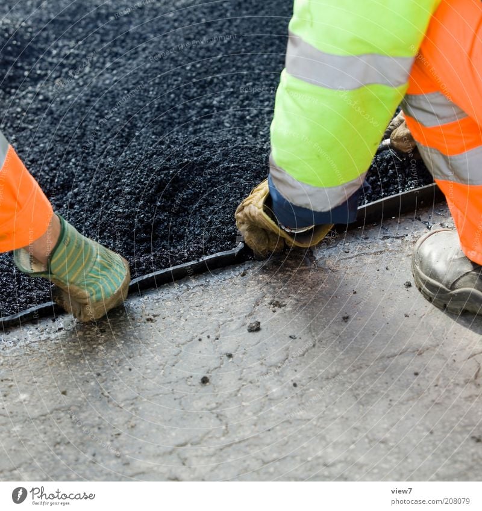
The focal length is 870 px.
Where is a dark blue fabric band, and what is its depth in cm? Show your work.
Pixel: (308, 215)
Endpoints: (272, 208), (355, 214)
Span in pixels = sqrt((355 - 272)^2 + (214 - 208)^2) = 83 px
Actual span: about 12.5 cm
Depth = focal length * actual span / span in pixels = 870 * 12.5 / 83 = 131.0 cm
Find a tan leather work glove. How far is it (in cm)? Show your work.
Pixel: (269, 228)
Endpoints: (237, 210), (311, 246)
Span in pixels = sqrt((311 - 237)^2 + (246 - 210)^2) = 82 px
Actual span: about 13.5 cm
Depth = focal length * actual span / span in pixels = 870 * 13.5 / 82 = 143.2 cm
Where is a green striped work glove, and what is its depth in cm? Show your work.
Pixel: (81, 274)
Endpoints: (20, 248), (125, 297)
Span in pixels = sqrt((125 - 20)^2 + (297 - 248)^2) = 116 px
Actual span: about 17.9 cm
Depth = focal length * actual span / span in pixels = 870 * 17.9 / 116 = 134.2 cm
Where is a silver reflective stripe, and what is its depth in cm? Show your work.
Pixel: (344, 67)
Endpoints: (287, 60), (408, 73)
Span in pixels = sqrt((408 - 287)^2 + (73 - 60)^2) = 122 px
Actual span: about 16.2 cm
Depth = focal length * actual span / span in pixels = 870 * 16.2 / 122 = 115.5 cm
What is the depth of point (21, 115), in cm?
173.1
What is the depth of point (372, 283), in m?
1.415
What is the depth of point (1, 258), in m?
1.477
